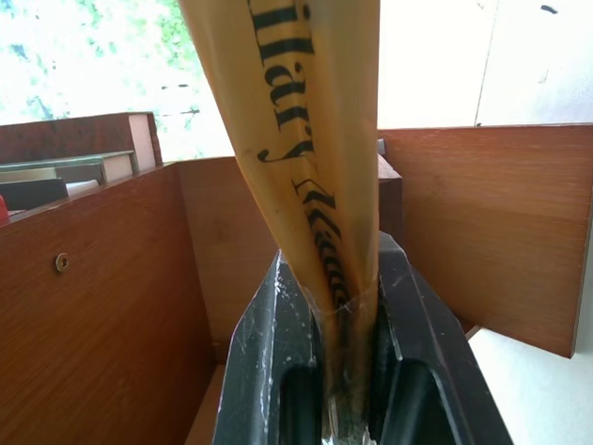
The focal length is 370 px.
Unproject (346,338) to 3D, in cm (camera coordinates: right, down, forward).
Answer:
(0.9, 2.0, 6.5)

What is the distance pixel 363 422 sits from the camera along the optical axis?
71 mm

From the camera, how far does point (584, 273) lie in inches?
8.46

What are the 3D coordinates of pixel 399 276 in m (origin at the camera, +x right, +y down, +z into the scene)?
(0.020, 0.010, 0.070)

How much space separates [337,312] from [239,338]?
17 millimetres

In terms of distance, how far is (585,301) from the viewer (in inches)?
8.56

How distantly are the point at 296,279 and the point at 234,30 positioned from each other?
0.126 feet

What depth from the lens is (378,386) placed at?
6.4 centimetres

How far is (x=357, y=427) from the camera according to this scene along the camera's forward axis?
72 millimetres

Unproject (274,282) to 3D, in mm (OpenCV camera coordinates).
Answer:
(-4, 11, 69)

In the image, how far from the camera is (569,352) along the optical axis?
232mm

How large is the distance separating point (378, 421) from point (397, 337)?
0.062 ft

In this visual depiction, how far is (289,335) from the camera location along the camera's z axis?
2.37 inches

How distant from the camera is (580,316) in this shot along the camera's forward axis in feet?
0.726

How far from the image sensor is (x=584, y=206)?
8.12 inches
